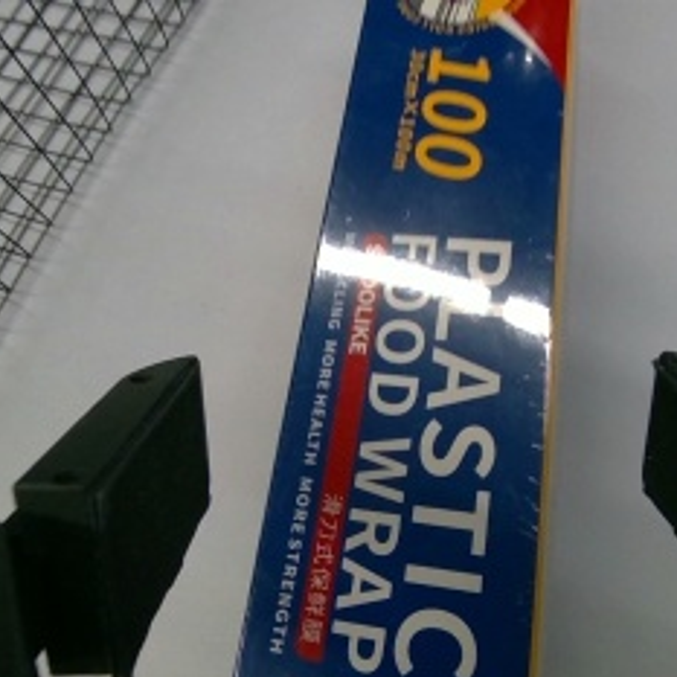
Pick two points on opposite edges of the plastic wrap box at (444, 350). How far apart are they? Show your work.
True size ≈ 5.1 cm
Edges: (297, 341), (550, 358)
Size in the image = √((550 - 297)² + (358 - 341)²) = 254 px
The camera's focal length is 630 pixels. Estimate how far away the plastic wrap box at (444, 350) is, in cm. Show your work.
Depth = focal length × true size / size in the image = 630 × 5.1 / 254 = 12.6 cm
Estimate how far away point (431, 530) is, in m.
0.114
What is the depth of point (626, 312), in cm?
17.9
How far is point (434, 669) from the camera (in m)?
0.106
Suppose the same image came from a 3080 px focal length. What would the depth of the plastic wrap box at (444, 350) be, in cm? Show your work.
Depth = focal length × true size / size in the image = 3080 × 5.1 / 254 = 61.8 cm
